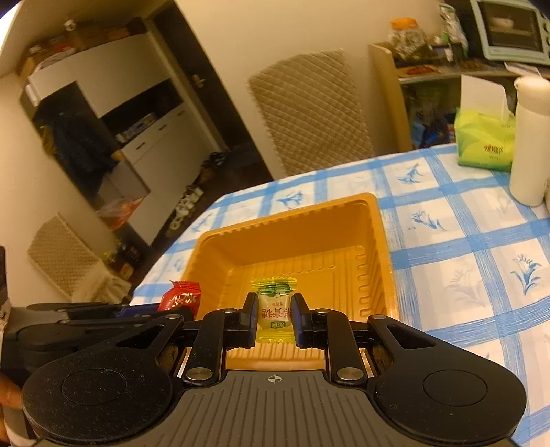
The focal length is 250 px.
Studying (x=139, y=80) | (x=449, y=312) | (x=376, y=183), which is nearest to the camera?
(x=449, y=312)

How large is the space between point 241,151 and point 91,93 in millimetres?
1903

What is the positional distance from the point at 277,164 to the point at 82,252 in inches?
61.81

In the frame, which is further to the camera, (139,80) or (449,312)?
(139,80)

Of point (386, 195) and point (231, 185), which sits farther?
point (231, 185)

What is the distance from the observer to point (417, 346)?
0.07 meters

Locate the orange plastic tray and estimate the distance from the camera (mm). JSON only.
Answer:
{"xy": [292, 241], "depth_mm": 364}

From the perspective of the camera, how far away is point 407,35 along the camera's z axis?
65.2cm

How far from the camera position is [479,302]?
210 millimetres

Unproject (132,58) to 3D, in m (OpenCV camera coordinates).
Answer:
(-1.489, -1.879, 1.884)

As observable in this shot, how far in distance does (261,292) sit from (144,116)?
114.55 inches

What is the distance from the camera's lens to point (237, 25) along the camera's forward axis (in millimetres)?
898

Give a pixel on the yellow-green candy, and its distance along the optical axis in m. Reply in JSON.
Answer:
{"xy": [275, 313], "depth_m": 0.136}

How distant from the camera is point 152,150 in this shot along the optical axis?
2172mm

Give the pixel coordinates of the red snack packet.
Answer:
[182, 297]

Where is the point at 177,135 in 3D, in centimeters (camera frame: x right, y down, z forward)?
(-105.6, -112.2, 251.0)

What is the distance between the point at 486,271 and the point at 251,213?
16.65 inches

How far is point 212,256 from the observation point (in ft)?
1.32

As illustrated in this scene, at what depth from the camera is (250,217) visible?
0.51 m

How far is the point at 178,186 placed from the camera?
8.136 ft
